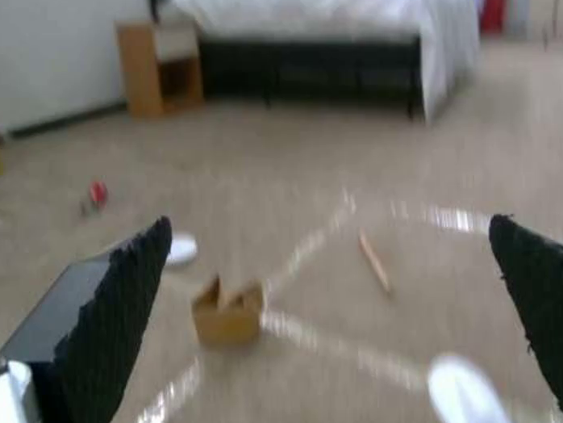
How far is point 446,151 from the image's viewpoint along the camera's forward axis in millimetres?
1689

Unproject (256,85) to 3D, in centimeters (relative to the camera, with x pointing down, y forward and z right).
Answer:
(-66.8, 284.4, -16.8)

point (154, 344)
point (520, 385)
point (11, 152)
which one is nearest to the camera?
point (520, 385)

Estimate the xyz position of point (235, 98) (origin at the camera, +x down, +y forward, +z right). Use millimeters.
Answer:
(-614, 2901, -323)

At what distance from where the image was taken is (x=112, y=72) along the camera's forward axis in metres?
2.757

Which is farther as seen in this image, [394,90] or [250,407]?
[394,90]

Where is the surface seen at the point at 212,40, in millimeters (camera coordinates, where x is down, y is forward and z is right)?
(-872, 2751, -464)

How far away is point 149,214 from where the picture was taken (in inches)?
53.73

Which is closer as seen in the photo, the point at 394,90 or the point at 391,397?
the point at 391,397

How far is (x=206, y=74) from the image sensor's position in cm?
286.5

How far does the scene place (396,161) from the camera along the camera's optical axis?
163.1 cm

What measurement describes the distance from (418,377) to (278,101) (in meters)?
2.193

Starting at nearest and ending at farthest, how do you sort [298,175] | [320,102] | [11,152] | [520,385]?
[520,385] → [298,175] → [11,152] → [320,102]

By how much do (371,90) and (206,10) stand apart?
3.884 ft

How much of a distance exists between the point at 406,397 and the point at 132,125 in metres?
2.177

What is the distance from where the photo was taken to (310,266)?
1023 millimetres

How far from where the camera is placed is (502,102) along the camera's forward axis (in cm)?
233.4

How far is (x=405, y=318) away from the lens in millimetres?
826

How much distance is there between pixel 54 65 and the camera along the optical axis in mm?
2443

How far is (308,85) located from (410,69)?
0.974m

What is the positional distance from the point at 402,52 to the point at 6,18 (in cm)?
213.2

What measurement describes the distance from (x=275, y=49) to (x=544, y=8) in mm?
4085

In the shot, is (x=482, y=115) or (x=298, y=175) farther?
(x=482, y=115)
